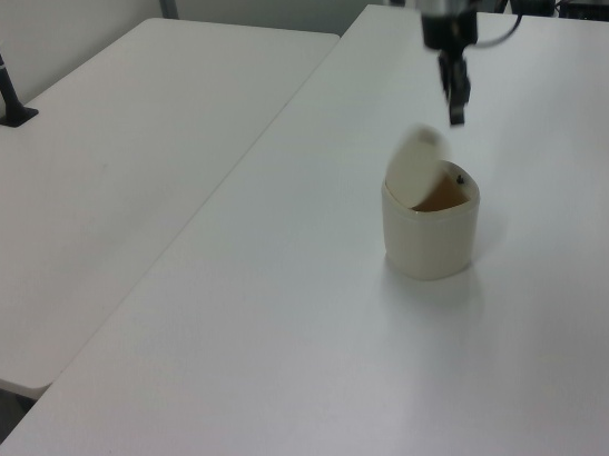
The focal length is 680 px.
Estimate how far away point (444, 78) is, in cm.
94.1
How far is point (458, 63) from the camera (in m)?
0.91
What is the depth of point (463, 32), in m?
0.89
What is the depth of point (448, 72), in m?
0.92
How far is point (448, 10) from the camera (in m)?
0.86
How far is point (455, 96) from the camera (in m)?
0.92
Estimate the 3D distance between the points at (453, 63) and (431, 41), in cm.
4.2
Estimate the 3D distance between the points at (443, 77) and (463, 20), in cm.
8.8
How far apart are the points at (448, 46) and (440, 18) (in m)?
0.04
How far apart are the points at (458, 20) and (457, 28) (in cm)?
1.0
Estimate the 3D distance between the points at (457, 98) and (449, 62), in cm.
5.0
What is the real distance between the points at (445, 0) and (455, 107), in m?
0.17
